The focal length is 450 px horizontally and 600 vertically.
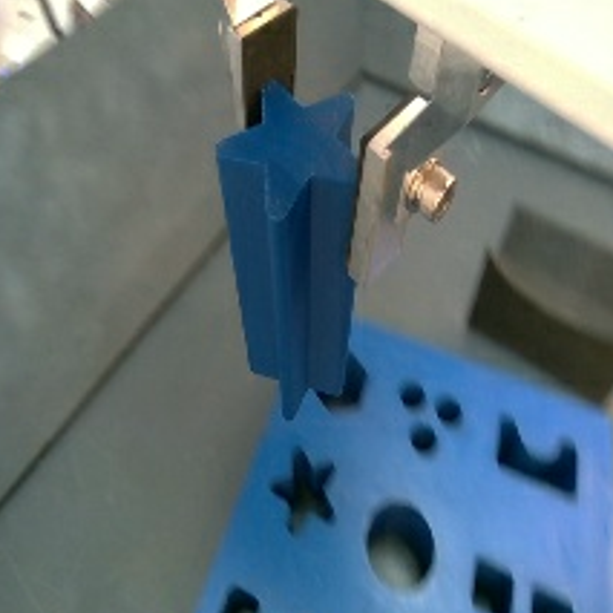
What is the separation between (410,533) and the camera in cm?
32.2

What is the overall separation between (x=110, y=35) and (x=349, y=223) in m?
0.40

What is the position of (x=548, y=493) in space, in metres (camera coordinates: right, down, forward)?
(0.157, 0.091, 0.302)

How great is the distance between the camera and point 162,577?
1.083ft

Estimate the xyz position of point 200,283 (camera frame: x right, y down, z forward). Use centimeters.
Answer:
(-11.1, -1.8, 46.5)

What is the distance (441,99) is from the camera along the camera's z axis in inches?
3.95

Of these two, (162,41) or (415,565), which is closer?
(415,565)

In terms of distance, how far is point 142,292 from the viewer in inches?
17.03

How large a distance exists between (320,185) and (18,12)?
0.55 m

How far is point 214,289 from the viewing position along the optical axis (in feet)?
1.51

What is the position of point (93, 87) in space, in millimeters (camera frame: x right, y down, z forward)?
(-202, -156, 412)

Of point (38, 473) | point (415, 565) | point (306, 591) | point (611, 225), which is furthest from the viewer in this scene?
point (611, 225)

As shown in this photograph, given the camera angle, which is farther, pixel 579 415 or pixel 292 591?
pixel 579 415

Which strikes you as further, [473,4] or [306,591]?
[306,591]

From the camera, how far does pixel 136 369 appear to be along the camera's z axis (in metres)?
0.42

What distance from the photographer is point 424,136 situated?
106 millimetres

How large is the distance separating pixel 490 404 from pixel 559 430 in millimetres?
46

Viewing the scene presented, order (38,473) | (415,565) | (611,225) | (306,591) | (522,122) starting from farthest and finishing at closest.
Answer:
(522,122) > (611,225) > (38,473) > (415,565) > (306,591)

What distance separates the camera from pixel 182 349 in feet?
1.40

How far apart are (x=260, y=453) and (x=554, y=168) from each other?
0.43 meters

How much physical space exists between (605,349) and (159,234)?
1.293 feet

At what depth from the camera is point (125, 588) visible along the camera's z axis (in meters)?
0.33

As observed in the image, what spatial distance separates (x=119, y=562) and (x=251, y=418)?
131 millimetres
